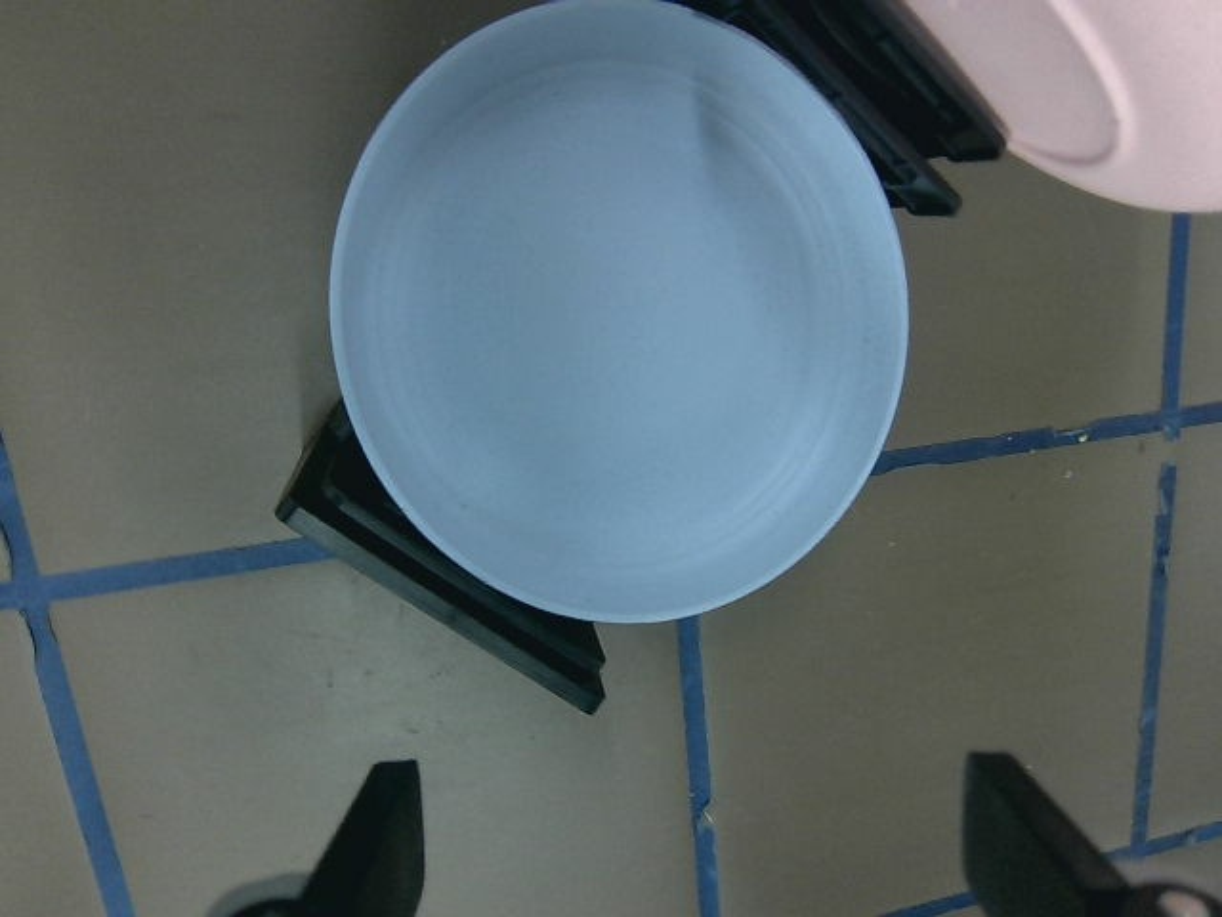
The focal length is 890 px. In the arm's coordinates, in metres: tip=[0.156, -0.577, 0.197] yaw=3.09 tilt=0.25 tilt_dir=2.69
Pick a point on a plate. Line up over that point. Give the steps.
Plate: at (621, 295)
Going straight down, the gripper lands at: (552, 535)
Offset right in the image ~ 0.030 m
Offset up in the image ~ 0.082 m
Image right, in the arm's axes = (cos(yaw), sin(yaw)) = (cos(3.09), sin(3.09)) = (-0.999, 0.052)
Image up, in the arm's axes = (-sin(yaw), cos(yaw)) = (-0.052, -0.999)
Move = offset right * image right + offset up * image up = 0.030 * (-0.999, 0.052) + 0.082 * (-0.052, -0.999) = (-0.034, -0.080) m
Goal = tip + move = (0.156, -0.577) + (-0.034, -0.080) = (0.122, -0.657) m
Distance to move = sqrt((-0.034)**2 + (-0.080)**2) = 0.087 m
Lined up before the move (within 0.02 m)? 0.087 >= 0.02, so no
